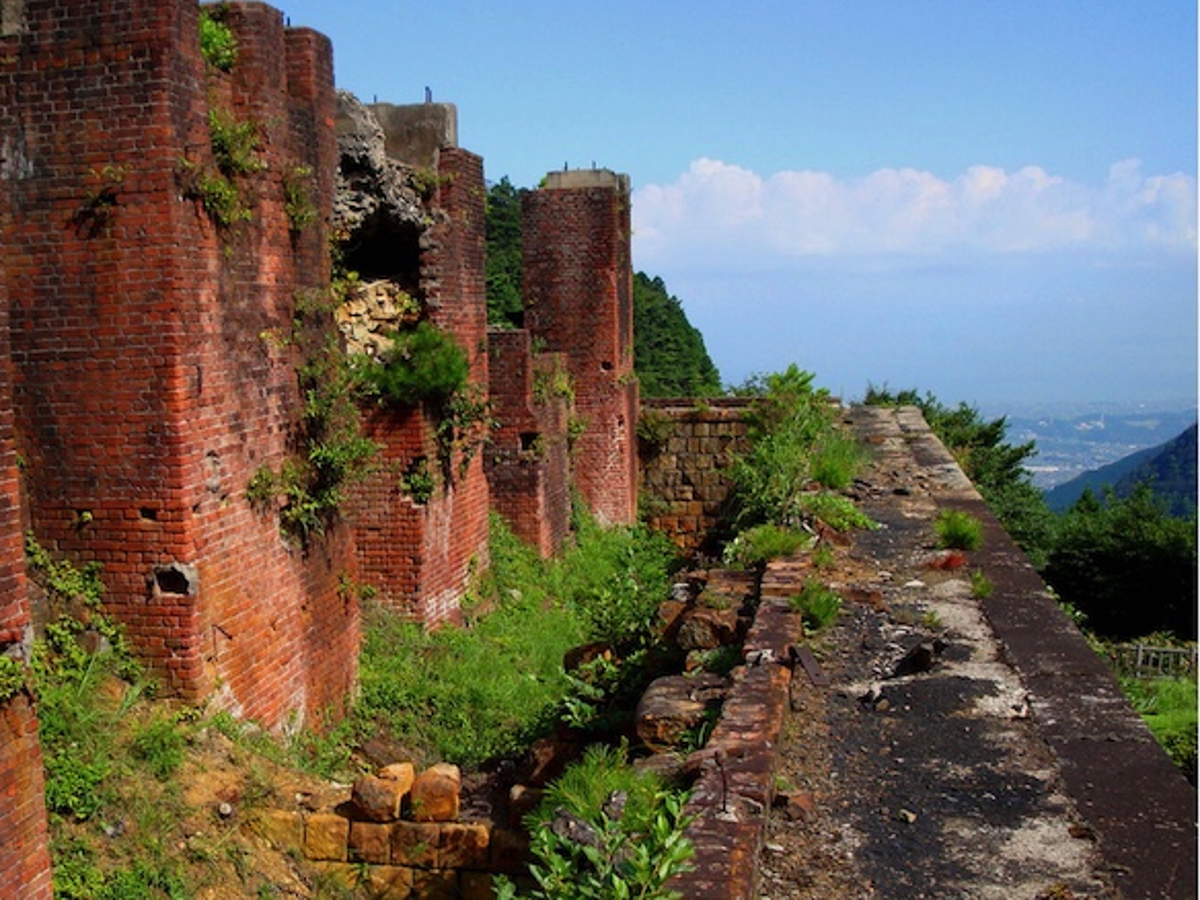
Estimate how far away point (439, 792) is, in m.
7.441
